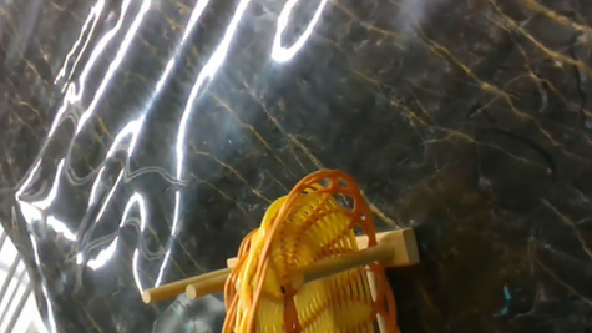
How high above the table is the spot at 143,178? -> approximately 0.0 inches
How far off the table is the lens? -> approximately 12.6 inches
